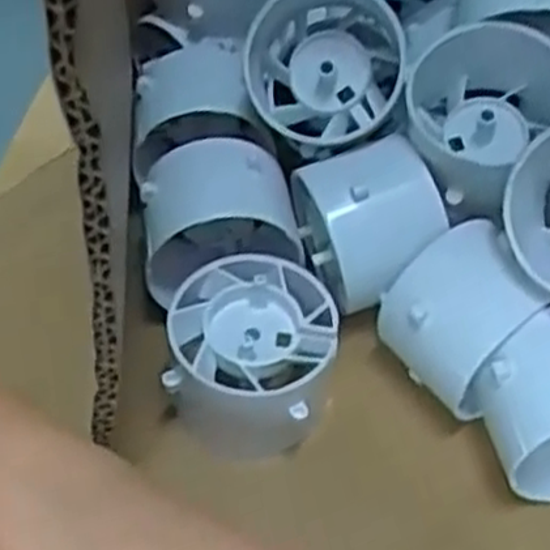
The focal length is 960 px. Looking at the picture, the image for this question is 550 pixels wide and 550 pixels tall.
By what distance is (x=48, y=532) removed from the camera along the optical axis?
193 millimetres

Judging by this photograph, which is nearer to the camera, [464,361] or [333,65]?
[464,361]

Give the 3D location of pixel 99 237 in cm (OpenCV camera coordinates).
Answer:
(-3.2, -0.7, 17.5)

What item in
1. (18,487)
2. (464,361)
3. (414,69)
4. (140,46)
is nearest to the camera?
(18,487)

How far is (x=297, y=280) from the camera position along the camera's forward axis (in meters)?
0.287

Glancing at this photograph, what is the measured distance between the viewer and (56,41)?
0.138 metres

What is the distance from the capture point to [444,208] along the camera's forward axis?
289mm

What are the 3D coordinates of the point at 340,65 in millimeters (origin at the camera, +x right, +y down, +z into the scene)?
(21, -66, 303)

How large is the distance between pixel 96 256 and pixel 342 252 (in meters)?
0.124

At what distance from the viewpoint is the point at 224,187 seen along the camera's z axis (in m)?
0.282

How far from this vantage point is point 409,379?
0.301 m

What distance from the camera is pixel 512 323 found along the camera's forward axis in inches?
10.23

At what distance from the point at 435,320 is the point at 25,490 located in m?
0.122

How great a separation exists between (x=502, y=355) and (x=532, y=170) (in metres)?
0.052

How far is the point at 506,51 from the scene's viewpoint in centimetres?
30.7

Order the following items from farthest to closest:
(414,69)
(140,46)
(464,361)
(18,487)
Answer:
(140,46), (414,69), (464,361), (18,487)

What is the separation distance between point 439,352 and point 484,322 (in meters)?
0.015

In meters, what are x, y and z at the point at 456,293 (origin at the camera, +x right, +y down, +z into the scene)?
(0.051, 0.005, 0.268)

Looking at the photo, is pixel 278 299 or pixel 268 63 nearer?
pixel 278 299

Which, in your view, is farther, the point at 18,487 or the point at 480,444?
the point at 480,444

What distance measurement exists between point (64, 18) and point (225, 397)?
0.472ft

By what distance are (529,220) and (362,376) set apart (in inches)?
2.79

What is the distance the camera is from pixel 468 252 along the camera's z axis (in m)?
0.273
